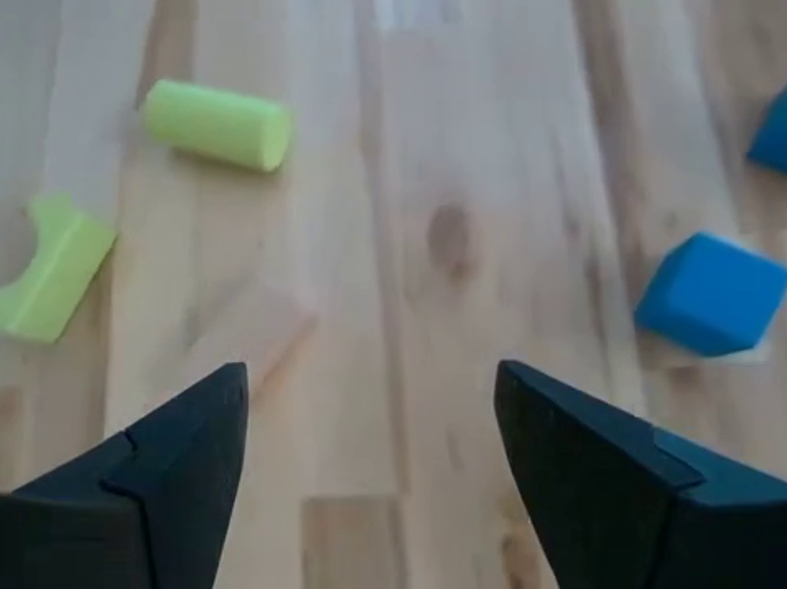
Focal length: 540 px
Relative to the camera, the blue cube at 716,290 sits at a depth of 17 centimetres.
A gripper closing on the green cylinder needs an opening of about 3 centimetres.
From where the picture was taken, the green cylinder is about 23 centimetres away.
The real-world length of the green cylinder comes to approximately 7 centimetres.
